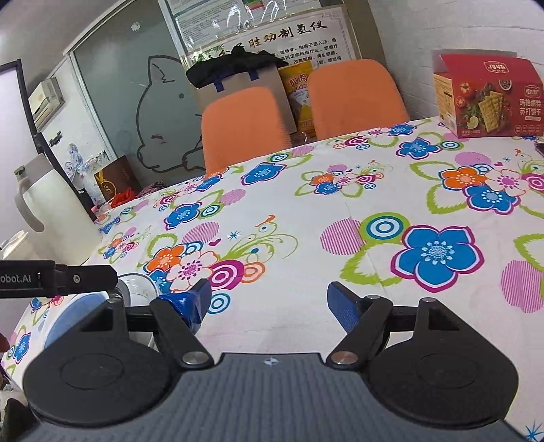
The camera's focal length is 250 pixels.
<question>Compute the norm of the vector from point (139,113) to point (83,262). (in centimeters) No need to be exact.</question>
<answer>140</answer>
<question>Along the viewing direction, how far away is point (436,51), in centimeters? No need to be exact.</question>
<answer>34</answer>
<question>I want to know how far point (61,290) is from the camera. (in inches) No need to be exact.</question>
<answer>4</answer>
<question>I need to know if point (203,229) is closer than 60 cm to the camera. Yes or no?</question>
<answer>yes</answer>
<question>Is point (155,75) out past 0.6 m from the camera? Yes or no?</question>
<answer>yes</answer>
